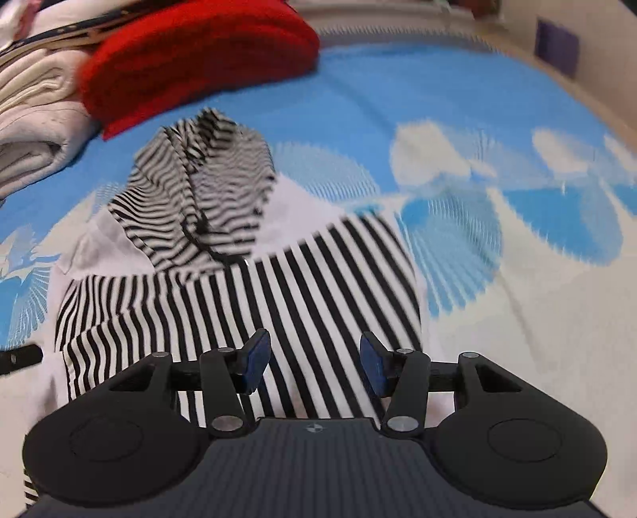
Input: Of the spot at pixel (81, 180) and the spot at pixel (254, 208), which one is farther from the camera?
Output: The spot at pixel (81, 180)
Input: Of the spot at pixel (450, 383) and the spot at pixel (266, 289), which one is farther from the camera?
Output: The spot at pixel (266, 289)
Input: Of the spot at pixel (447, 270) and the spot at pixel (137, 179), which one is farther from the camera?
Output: The spot at pixel (137, 179)
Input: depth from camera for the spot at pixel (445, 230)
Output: About 30.1 centimetres
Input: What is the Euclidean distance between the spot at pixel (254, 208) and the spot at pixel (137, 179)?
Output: About 25.2 centimetres
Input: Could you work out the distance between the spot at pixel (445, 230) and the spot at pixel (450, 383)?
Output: About 25.4 centimetres
